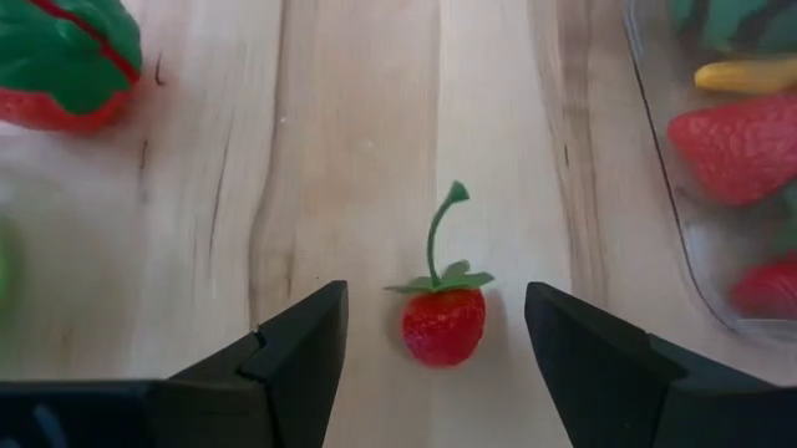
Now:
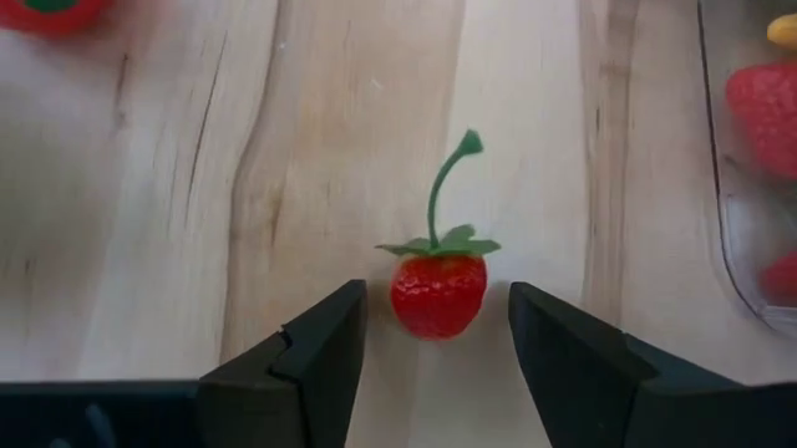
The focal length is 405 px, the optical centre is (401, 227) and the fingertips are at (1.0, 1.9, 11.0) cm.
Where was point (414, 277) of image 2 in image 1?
[421, 313]
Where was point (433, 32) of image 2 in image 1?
[414, 94]
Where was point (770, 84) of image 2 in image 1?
[704, 128]
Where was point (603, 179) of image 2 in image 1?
[577, 209]
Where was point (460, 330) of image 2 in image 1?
[465, 357]
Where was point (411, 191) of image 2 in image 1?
[409, 237]
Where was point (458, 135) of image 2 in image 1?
[446, 184]
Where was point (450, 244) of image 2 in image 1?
[449, 280]
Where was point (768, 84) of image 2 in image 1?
[703, 128]
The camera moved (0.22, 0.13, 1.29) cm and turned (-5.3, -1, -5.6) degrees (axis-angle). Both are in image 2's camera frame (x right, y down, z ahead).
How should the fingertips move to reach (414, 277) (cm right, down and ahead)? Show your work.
Same point in image 1: (421, 313)
Lens distortion: small
Corrected for the turn = (421, 313) rotated by (5.3, 1, 5.6) degrees = (421, 276)
Shift in x = 421 - 414 = 7 px, too small to triangulate
Depth by eye ~ 9.5 cm
Right of the camera = (x - centre x) * depth / focal length = (414 - 401) * 9.5 / 405 = 0.3 cm
Down from the camera = (y - centre y) * depth / focal length = (277 - 227) * 9.5 / 405 = 1.2 cm
Offset = (right, down, depth) - fingertips = (0.3, 1.2, 9.5) - (1.0, 1.9, 11.0) = (-0.7, -0.7, -1.5) cm
Between the fingers? maybe
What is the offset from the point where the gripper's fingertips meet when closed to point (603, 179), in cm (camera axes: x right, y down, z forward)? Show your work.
Same point in image 1: (577, 209)
Lens distortion: small
Corrected for the turn = (577, 209) rotated by (5.3, 1, 5.6) degrees = (589, 189)
Shift in x = 589 - 603 = -14 px
Pixels from centre = 589 - 401 = 188 px
Depth = (focal length * move right - pixels from centre * move ahead) / shift = (405 * 0.22 - 188 * 1.29) / (-14) = (89.1 - 242.52) / (-14) = -153.42 / (-14) = 11.0 cm
Right of the camera = (x - centre x) * depth / focal length = (603 - 401) * 11.0 / 405 = 5.5 cm
Down from the camera = (y - centre y) * depth / focal length = (179 - 227) * 11.0 / 405 = -1.3 cm
Offset = (right, down, depth) - fingertips = (5.5, -1.3, 11.0) - (1.0, 1.9, 11.0) = (4.5, -3.2, 0.0) cm
Between the fingers? no
